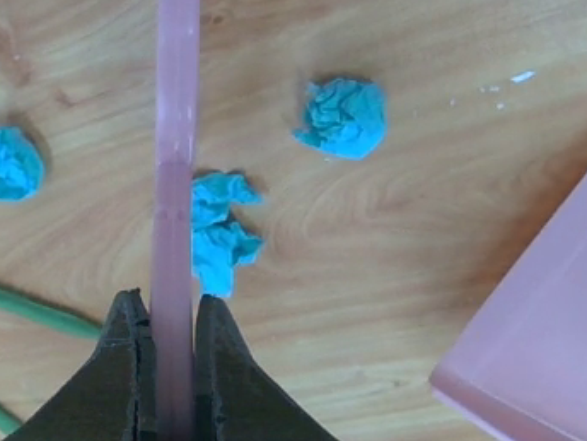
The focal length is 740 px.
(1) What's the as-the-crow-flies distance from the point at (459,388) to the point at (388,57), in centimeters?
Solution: 14.7 centimeters.
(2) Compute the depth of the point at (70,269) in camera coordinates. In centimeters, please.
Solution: 34.6 centimeters.
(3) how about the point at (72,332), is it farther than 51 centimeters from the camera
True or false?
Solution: False.
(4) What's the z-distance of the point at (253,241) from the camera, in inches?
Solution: 12.8 inches.
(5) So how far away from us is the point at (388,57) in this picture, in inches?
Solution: 11.7 inches.
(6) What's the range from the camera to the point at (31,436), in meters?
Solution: 0.076 meters.
